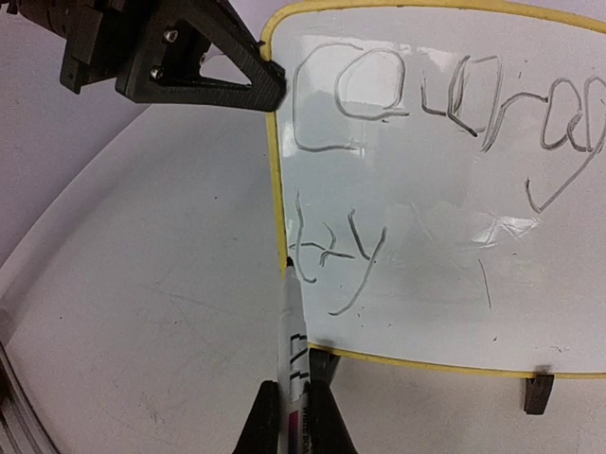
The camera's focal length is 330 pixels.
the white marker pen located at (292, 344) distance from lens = 102 mm
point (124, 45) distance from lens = 130 mm
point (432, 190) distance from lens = 145 mm
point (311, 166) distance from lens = 162 mm
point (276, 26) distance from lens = 135 mm
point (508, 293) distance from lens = 151 mm
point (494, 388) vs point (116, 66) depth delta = 48 mm
